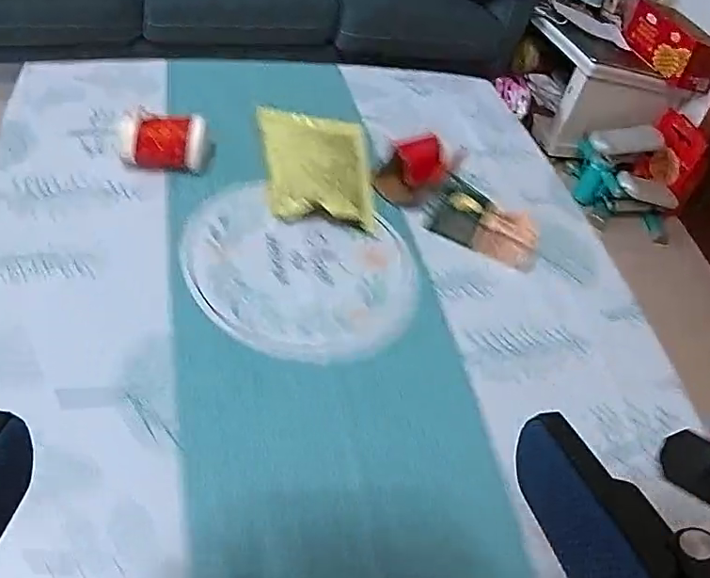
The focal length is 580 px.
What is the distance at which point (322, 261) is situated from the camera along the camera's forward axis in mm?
500

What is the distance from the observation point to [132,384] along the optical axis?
38.0cm

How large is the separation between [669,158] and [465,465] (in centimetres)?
191.4

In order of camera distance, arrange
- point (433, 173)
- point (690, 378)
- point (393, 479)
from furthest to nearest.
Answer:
point (690, 378), point (433, 173), point (393, 479)

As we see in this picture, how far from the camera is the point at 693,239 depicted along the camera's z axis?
195.4 cm

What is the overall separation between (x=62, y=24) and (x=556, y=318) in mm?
1497

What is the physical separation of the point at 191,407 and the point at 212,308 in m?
0.089

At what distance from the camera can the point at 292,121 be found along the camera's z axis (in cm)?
57.7

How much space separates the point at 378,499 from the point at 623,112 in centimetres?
189.0

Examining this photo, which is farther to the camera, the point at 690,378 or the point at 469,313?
the point at 690,378

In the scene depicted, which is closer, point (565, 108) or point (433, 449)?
point (433, 449)

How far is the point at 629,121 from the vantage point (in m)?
1.873

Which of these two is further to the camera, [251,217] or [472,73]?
[472,73]

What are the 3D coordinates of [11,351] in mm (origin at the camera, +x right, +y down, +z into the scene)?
(-247, 49, 367)

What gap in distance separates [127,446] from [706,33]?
7.426ft

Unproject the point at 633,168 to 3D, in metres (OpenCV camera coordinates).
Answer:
(1.042, -0.419, 1.935)

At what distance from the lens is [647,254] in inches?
70.68

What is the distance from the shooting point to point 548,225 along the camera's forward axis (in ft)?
2.016

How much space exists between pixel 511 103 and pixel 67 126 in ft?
5.065

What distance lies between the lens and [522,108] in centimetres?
176.3

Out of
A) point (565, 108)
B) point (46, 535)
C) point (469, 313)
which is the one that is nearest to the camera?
point (46, 535)

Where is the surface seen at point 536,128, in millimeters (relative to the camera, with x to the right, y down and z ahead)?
(662, -557, 1946)

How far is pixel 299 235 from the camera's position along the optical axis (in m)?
0.513
